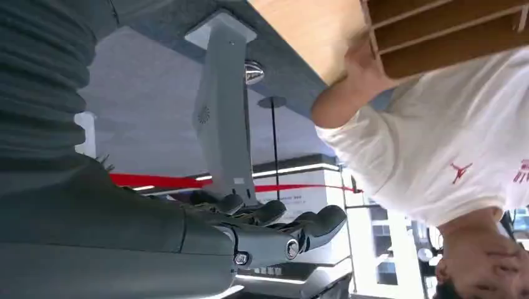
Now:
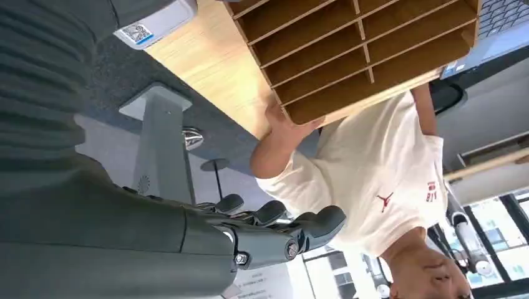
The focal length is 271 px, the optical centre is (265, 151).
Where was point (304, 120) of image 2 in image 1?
[402, 74]
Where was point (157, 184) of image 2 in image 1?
[215, 118]
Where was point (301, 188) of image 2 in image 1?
[363, 143]
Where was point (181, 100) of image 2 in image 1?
[246, 31]
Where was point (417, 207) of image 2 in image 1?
[500, 185]
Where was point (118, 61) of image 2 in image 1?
out of view
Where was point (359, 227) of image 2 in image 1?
[420, 194]
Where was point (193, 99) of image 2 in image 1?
[258, 30]
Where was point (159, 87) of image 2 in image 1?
[225, 14]
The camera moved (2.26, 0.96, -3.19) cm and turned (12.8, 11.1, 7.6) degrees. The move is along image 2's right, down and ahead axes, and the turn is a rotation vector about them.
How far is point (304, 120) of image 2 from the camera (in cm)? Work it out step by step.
In image 1: (402, 74)
Lens distortion: small
Without the rotation = (402, 74) rotated by (-12.8, -11.1, -7.6) degrees = (331, 127)
Parallax in x = 331 - 304 = 27 px
Pixels from centre = 331 - 265 = 66 px
Depth = (focal length * move right - pixels from centre * move ahead) / parallax = (271 * 2.26 - 66 * (-3.19)) / 27 = (612.46 - (-210.54)) / 27 = 823 / 27 = 30.5 cm
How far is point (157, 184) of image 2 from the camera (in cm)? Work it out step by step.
In image 1: (215, 118)
Lens distortion: small
Without the rotation = (215, 118) rotated by (-12.8, -11.1, -7.6) degrees = (158, 190)
Parallax in y = 190 - 184 = 6 px, too small to triangulate
Estimated depth: about 128.3 cm
